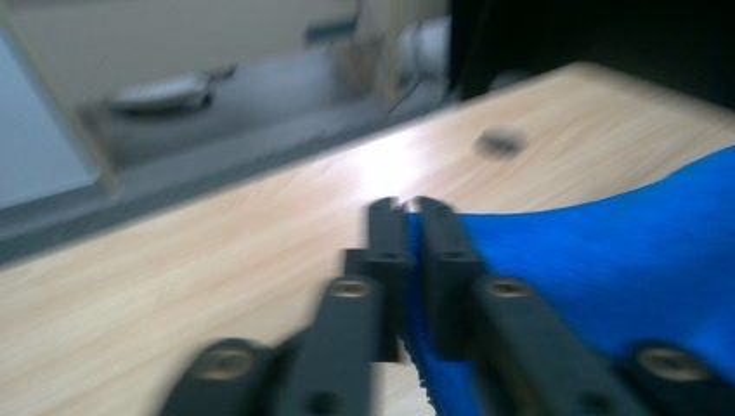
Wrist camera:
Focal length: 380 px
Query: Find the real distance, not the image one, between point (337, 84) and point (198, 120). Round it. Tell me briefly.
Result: ~70 centimetres
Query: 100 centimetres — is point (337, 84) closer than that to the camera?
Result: No
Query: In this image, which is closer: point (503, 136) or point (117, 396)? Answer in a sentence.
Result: The nearer one is point (117, 396).
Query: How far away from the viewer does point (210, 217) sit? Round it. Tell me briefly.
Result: 32 centimetres or so.
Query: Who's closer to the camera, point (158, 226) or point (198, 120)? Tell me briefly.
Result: Point (158, 226), by the look of it.
